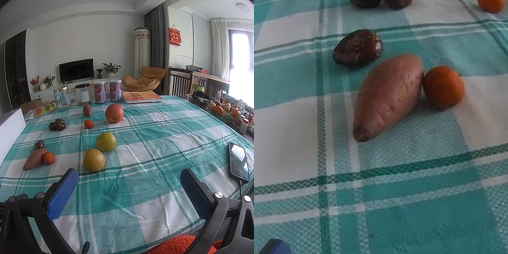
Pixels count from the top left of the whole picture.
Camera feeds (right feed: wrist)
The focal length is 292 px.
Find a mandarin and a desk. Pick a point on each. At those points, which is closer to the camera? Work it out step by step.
Mandarin: pixel (443, 86), depth ≈ 20.0 cm
Desk: pixel (423, 253), depth ≈ 15.4 cm
Comparison: 15.4 < 20.0
Closer: desk
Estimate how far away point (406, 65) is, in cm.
19.8
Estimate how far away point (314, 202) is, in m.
0.171
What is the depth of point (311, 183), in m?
0.179
